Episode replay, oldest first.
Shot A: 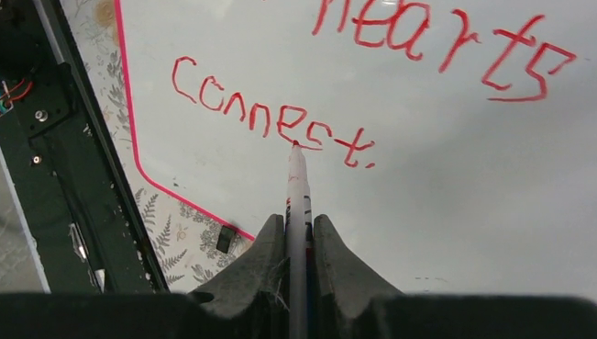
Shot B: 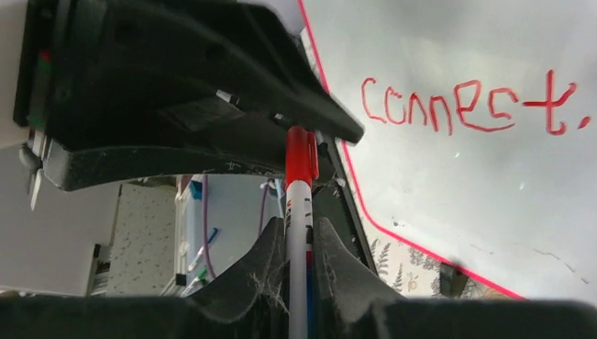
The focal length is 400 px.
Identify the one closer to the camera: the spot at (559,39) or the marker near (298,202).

The marker near (298,202)

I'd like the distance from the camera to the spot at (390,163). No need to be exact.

35 cm

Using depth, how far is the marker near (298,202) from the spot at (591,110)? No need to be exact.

15 cm

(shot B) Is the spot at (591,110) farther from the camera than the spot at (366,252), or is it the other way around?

The spot at (366,252)

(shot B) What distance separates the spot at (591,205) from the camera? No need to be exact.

20 cm

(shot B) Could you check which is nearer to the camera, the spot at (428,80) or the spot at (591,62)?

The spot at (591,62)

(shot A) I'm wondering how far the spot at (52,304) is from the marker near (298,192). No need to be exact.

13 cm

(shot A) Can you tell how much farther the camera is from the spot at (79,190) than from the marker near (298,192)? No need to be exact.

31 cm

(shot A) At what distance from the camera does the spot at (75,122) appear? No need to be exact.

48 cm

